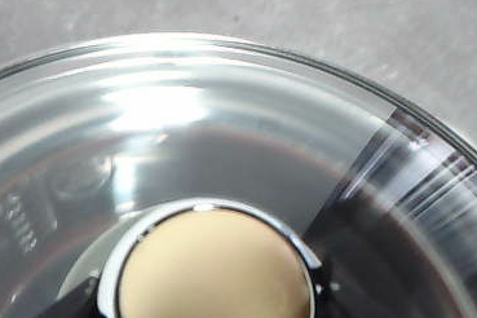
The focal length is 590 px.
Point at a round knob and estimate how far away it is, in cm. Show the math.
Location: (215, 286)
Edges: (118, 303), (312, 303)
Size in pixels = 312 - 118 = 194 px
True size ~ 3.6 cm
Distance = focal length * true size / size in pixels = 590 * 3.6 / 194 = 10.9 cm
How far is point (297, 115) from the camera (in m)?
0.212
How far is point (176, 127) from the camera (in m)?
0.214
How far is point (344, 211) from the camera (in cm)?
21.0
